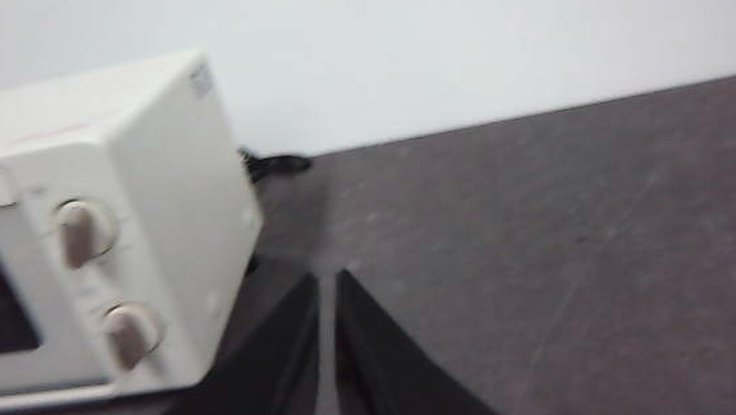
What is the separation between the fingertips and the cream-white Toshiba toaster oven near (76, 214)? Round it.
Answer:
approx 0.25 metres
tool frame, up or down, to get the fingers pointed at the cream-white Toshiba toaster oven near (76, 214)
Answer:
down
